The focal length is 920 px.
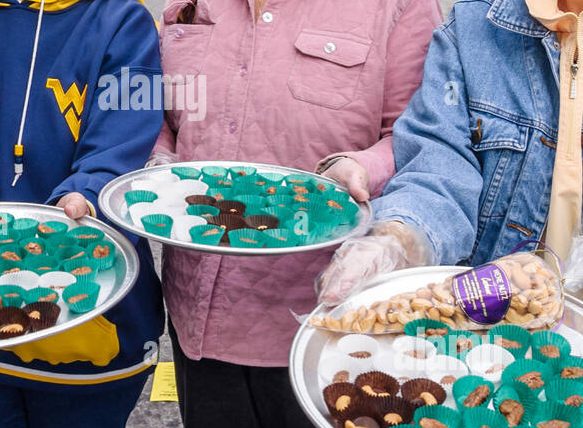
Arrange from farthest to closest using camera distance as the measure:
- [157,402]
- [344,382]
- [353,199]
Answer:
[157,402] → [353,199] → [344,382]

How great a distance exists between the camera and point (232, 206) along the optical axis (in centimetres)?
226

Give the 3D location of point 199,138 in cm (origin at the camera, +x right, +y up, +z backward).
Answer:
(-25, 20, -249)

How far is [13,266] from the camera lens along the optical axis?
86.0 inches

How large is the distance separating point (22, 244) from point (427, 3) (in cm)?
120

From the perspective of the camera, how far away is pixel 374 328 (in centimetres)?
199

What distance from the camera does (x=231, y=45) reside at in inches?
95.4

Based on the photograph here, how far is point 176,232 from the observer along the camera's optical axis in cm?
214

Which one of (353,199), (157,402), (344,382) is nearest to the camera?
(344,382)

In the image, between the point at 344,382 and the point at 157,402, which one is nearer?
the point at 344,382

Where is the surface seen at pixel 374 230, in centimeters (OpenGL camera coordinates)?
(18, -3, -209)

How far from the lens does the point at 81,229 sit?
7.43ft

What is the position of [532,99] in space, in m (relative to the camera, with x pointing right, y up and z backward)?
(0.52, 0.25, -2.11)

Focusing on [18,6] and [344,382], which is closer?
[344,382]

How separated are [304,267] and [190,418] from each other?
542mm

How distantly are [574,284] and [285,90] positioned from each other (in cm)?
83

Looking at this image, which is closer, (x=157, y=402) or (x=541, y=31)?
(x=541, y=31)

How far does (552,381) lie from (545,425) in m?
0.11

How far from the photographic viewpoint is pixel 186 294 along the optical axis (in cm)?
245

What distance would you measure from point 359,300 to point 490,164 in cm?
45

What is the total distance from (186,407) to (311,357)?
75 cm

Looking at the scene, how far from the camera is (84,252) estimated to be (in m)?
2.23

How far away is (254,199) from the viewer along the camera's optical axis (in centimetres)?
225
